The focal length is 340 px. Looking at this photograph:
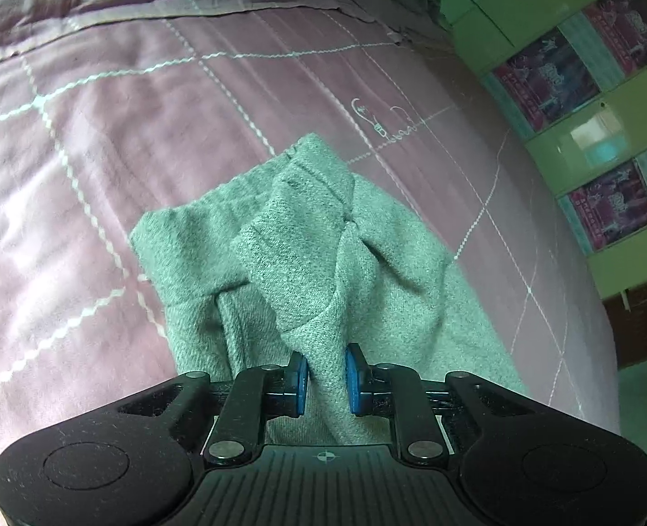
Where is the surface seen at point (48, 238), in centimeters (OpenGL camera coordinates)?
(-14.1, 1.3, -12.7)

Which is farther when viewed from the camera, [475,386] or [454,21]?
[454,21]

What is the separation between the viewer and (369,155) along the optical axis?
337 mm

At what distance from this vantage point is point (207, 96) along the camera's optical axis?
0.755 ft

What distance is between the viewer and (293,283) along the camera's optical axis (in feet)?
0.516

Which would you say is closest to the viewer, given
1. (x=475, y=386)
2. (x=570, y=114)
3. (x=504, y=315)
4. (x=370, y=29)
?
(x=475, y=386)

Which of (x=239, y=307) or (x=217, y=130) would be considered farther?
(x=217, y=130)

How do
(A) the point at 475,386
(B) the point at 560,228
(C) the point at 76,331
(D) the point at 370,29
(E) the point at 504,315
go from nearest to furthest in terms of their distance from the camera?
(A) the point at 475,386
(C) the point at 76,331
(E) the point at 504,315
(D) the point at 370,29
(B) the point at 560,228

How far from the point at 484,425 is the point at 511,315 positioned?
1.318 feet

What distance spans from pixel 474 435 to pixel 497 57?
6.198 ft

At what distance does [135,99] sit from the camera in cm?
18.7

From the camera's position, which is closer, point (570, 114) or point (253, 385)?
point (253, 385)

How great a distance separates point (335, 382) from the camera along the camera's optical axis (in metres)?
0.138

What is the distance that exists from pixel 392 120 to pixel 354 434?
379mm

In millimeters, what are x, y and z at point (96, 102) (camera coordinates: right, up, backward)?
(-154, 107, -166)

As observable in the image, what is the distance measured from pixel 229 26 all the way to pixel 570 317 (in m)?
0.860

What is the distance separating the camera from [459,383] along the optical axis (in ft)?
0.282

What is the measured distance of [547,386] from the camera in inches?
16.09

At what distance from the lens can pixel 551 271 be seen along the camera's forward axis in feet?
2.018

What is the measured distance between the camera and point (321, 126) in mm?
306

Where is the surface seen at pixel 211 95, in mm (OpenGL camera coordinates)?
(-91, 135, -234)

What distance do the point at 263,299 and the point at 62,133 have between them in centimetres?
16.4

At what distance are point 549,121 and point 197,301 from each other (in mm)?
1891
